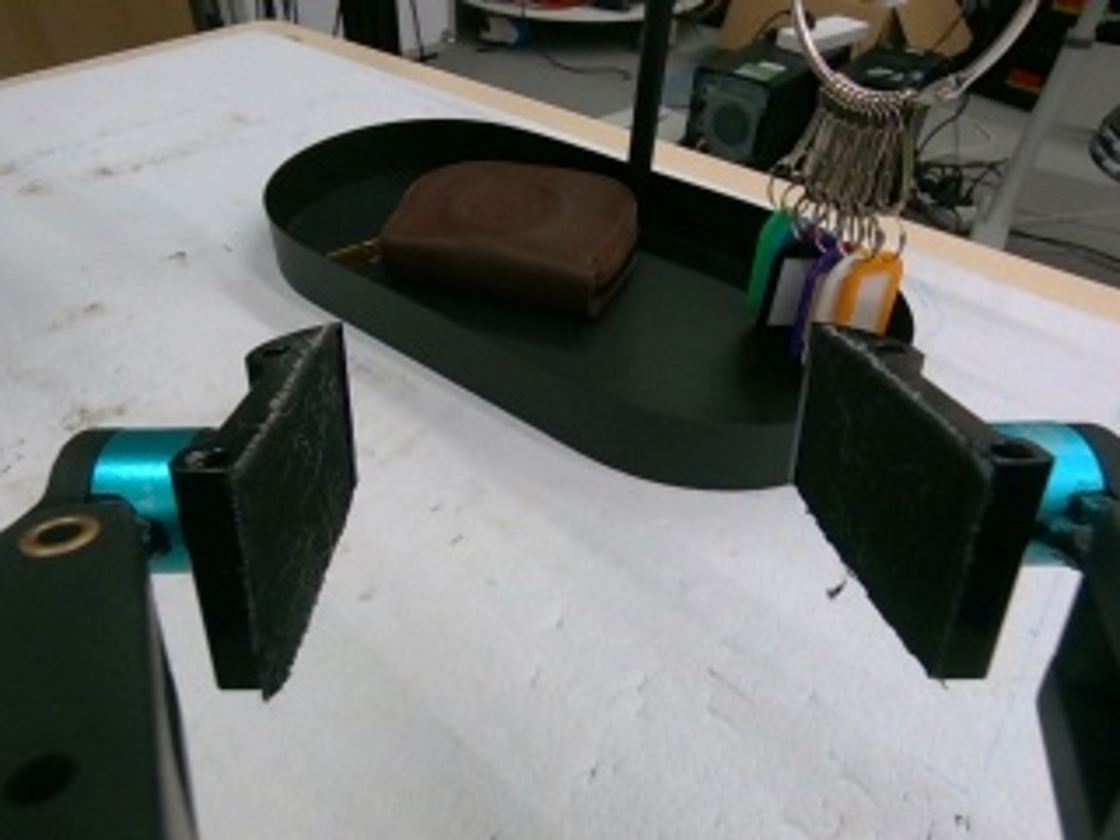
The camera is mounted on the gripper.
Does the shared oval black metal tray at (659,386) need to move down or up in the image so that it reaches the brown leather pouch?
up
Looking at this image, is the brown leather pouch narrow enough for a gripper whose fingers open to 5cm?
no
